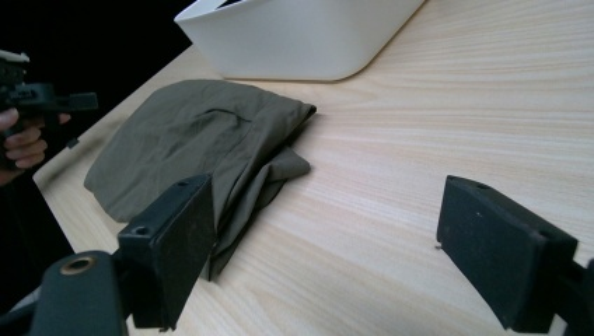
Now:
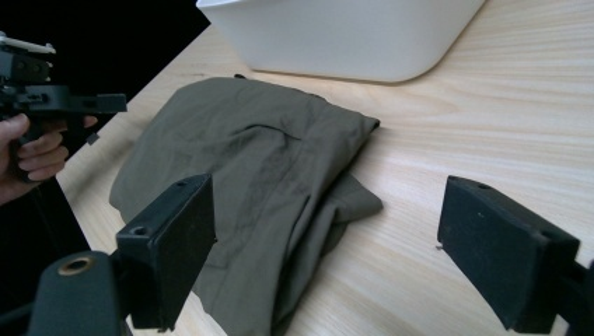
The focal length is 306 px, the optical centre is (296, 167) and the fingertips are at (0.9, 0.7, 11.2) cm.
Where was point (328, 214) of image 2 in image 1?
[263, 172]
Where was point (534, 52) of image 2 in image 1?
[435, 55]
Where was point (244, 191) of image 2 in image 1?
[199, 158]
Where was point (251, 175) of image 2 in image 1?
[206, 146]
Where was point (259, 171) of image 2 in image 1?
[213, 143]
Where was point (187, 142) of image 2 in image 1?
[156, 126]
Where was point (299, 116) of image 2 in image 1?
[251, 104]
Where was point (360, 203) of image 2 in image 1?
[291, 164]
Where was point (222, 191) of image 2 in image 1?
[180, 160]
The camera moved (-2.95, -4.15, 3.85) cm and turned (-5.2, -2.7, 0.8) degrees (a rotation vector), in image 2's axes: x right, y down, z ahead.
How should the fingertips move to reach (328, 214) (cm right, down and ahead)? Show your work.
Match in image 1: (263, 172)
Lens distortion: small
Without the rotation = (263, 172) rotated by (5.2, 2.7, -0.8) degrees = (277, 145)
Disparity in y = 145 - 214 = -69 px
Pixels from centre = 145 - 167 = -22 px
Depth = (focal length × move down - pixels from centre × move ahead) / disparity = (306 × (-4.15) - (-22) × 3.85) / (-69) = (-1269.9 - (-84.7)) / (-69) = -1185.2 / (-69) = 17.2 cm
Right of the camera = (x - centre x) × depth / focal length = (328 - 296) × 17.2 / 306 = 1.8 cm
Down from the camera = (y - centre y) × depth / focal length = (214 - 167) × 17.2 / 306 = 2.6 cm
From the fingertips = (right, down, depth) - fingertips = (1.8, 2.6, 17.2) - (0.9, 0.7, 11.2) = (0.9, 1.9, 6.0) cm
Between the fingers? no
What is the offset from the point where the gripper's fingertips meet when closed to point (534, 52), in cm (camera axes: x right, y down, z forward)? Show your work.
Match in image 1: (435, 55)
Lens distortion: small
Without the rotation = (435, 55) rotated by (5.2, 2.7, -0.8) degrees = (457, 17)
Disparity in x = 457 - 534 = -77 px
Pixels from centre = 457 - 296 = 161 px
Depth = (focal length × move right - pixels from centre × move ahead) / disparity = (306 × (-2.95) - 161 × 3.85) / (-77) = (-902.7 - 619.85) / (-77) = -1522.55 / (-77) = 19.8 cm
Right of the camera ≈ 15.6 cm
Down from the camera ≈ -7.5 cm
From the fingertips = (right, down, depth) - fingertips = (15.6, -7.5, 19.8) - (0.9, 0.7, 11.2) = (14.7, -8.2, 8.6) cm
Between the fingers? no
